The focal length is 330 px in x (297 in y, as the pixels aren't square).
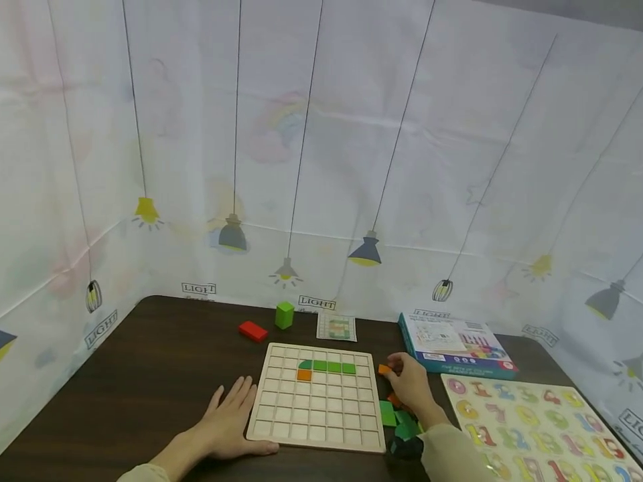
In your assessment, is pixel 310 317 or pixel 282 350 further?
pixel 310 317

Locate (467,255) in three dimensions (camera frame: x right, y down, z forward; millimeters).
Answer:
(324, 35, 723)

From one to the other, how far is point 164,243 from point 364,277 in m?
0.471

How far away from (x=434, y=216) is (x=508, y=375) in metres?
0.408

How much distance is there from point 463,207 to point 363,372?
424mm

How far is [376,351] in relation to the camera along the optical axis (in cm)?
73.1

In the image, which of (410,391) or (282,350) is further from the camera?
(282,350)

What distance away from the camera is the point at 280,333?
765 mm

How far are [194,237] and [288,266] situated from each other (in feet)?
0.733

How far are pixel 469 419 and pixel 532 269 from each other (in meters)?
0.379

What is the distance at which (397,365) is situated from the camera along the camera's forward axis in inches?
26.07

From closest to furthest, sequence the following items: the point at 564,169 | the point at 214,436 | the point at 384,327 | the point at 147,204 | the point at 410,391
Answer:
1. the point at 214,436
2. the point at 410,391
3. the point at 564,169
4. the point at 147,204
5. the point at 384,327

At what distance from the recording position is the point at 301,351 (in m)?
0.711

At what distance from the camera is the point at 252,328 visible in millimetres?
744

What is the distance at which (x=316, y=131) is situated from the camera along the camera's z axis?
2.006 feet

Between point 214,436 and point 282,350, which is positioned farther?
point 282,350

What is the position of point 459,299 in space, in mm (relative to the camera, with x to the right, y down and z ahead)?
(335, 157, 792)

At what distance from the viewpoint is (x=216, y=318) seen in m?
0.801

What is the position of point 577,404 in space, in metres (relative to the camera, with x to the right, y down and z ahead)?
(0.512, 0.364, 0.644)

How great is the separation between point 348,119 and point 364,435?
601 millimetres

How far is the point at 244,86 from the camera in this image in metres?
0.584

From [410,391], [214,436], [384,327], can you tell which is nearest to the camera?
[214,436]

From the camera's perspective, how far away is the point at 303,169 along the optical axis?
2.128ft
